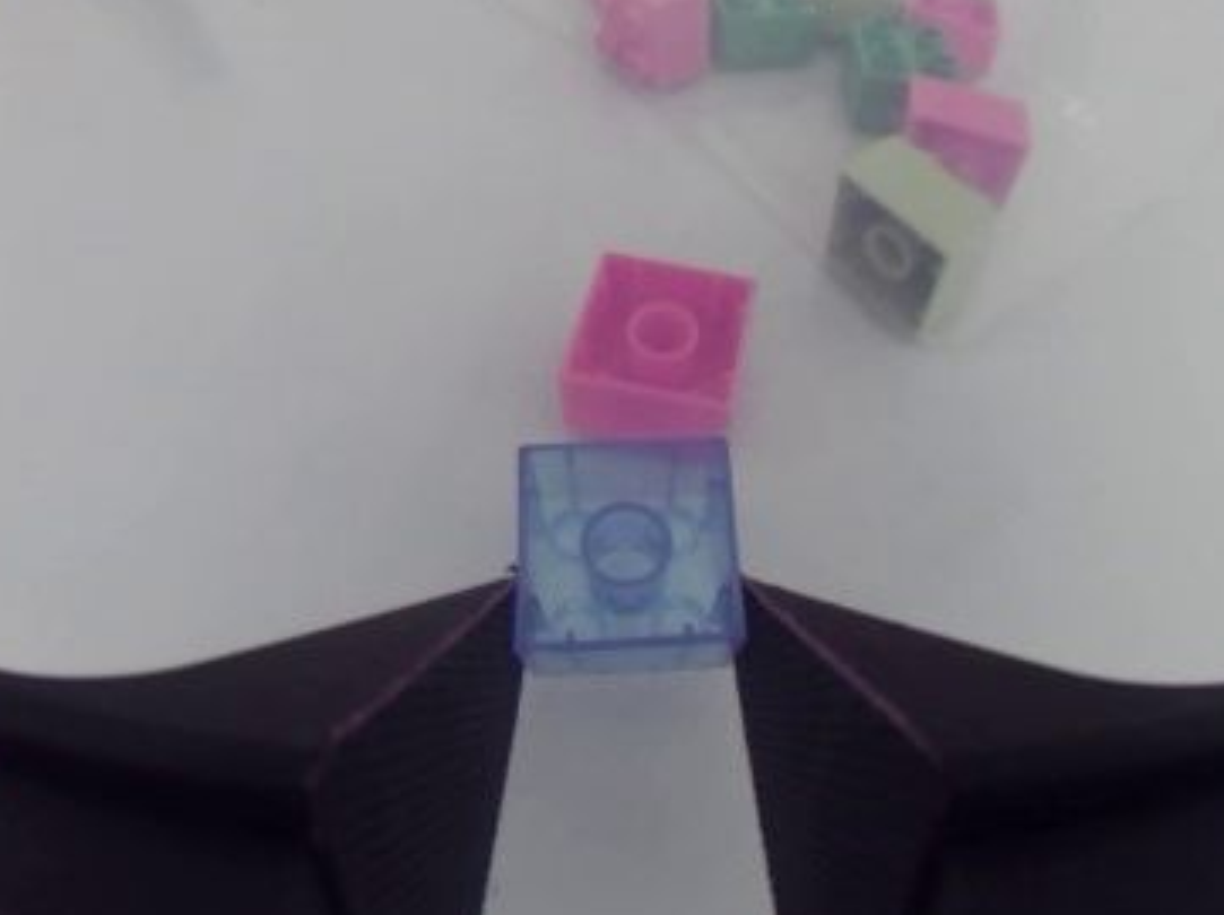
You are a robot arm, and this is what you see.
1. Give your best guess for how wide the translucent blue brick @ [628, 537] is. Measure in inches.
1.1
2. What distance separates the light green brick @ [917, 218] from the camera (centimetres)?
14.5
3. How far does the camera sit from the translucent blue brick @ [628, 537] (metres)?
0.101
